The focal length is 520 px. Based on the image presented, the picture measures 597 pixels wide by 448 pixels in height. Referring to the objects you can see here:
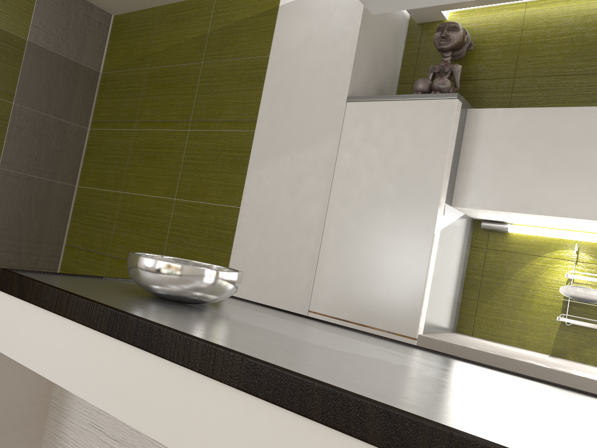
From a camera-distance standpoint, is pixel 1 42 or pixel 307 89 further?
pixel 1 42

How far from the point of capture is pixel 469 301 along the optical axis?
7.97 ft

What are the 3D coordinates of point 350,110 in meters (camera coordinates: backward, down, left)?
(-2.42, -0.53, -0.24)

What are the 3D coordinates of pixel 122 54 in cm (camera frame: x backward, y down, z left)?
(-357, -117, 121)

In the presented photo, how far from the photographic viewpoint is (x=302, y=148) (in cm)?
254

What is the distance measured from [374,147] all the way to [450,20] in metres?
0.95

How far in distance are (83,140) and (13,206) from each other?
66cm

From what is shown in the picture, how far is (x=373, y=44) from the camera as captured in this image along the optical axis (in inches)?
101

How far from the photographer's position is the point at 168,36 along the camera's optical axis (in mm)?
3305

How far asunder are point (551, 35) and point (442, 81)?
56cm

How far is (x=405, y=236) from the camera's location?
216 cm

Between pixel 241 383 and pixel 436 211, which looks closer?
pixel 241 383

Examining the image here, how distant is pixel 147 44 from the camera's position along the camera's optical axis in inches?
135

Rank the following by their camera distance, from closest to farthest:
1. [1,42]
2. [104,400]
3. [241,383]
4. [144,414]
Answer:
1. [241,383]
2. [144,414]
3. [104,400]
4. [1,42]

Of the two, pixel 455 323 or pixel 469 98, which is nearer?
pixel 455 323

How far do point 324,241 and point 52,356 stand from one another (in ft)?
4.68

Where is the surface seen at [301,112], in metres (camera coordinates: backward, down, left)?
(-2.59, -0.56, -0.01)

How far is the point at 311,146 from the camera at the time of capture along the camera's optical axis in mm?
2512

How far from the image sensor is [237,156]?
279cm

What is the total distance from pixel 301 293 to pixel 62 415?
121 cm

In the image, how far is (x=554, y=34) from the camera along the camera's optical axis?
7.85 feet

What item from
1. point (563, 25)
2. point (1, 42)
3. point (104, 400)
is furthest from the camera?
point (1, 42)

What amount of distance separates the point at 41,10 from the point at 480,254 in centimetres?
305
